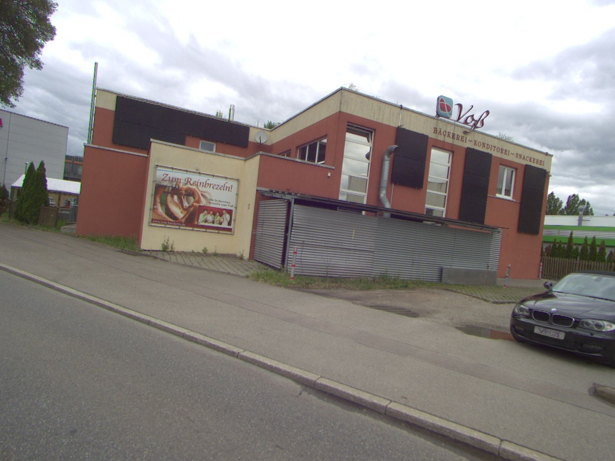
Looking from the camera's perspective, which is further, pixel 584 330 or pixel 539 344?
pixel 539 344

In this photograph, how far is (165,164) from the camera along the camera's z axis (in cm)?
1442

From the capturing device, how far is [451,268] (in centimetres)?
1384

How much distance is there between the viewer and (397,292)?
11097 millimetres

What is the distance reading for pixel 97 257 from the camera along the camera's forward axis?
471 inches

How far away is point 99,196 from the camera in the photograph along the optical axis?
684 inches

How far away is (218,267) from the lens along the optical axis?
12.0m

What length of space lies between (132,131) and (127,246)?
7.45m

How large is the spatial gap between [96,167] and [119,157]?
1.04 metres

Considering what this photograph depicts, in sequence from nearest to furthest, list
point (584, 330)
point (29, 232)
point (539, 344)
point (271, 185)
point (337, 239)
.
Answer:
point (584, 330) < point (539, 344) < point (337, 239) < point (271, 185) < point (29, 232)

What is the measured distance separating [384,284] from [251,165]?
6813mm

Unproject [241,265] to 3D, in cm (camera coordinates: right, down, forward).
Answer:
(-215, 111, 1249)

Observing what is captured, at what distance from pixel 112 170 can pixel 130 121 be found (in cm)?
365

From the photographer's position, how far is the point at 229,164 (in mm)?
15397

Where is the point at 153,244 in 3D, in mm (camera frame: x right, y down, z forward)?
(-5733, 503, 14349)

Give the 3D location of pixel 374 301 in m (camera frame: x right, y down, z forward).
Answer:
(1.66, 1.70, 9.32)

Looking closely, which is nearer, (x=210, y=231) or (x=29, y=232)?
(x=210, y=231)

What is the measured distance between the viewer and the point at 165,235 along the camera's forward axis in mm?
14515

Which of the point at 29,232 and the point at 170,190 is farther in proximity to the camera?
the point at 29,232

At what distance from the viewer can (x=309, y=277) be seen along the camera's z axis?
1111cm

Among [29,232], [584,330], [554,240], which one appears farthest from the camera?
[554,240]

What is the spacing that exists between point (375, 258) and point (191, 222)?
7233 mm

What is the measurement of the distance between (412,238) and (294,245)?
174 inches
